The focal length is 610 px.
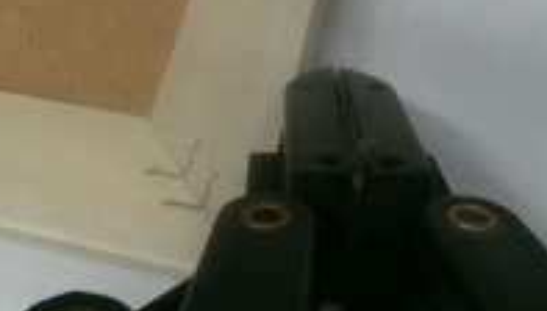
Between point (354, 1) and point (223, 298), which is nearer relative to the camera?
point (223, 298)

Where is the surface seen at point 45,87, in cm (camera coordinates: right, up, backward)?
(-4.9, 1.5, -13.0)

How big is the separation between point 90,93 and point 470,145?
0.259 ft

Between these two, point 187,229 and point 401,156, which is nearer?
point 401,156

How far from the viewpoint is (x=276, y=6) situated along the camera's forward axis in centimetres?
12.2

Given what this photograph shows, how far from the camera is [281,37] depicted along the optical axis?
118 mm

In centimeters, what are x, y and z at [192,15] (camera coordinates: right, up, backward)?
(-1.8, 3.1, -13.2)

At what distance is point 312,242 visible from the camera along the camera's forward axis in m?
0.07

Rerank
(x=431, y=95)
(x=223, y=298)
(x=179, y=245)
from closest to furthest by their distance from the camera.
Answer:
(x=223, y=298) < (x=179, y=245) < (x=431, y=95)

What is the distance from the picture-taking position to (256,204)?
7.4 centimetres

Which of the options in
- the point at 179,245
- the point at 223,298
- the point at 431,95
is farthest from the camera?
the point at 431,95

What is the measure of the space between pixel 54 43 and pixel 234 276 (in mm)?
96

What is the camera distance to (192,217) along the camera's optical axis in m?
0.10

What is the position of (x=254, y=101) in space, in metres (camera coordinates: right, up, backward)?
(-0.004, 0.010, -0.112)

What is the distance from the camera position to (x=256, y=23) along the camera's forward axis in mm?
123

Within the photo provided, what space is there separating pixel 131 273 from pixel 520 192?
72 millimetres

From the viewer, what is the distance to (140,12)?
13.7 cm

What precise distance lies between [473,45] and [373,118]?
0.05m

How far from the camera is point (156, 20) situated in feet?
0.44

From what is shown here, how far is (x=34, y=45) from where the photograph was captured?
138 millimetres

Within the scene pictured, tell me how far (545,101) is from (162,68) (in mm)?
78

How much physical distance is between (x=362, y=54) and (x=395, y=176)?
48 millimetres

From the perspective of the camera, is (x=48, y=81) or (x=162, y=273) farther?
(x=48, y=81)
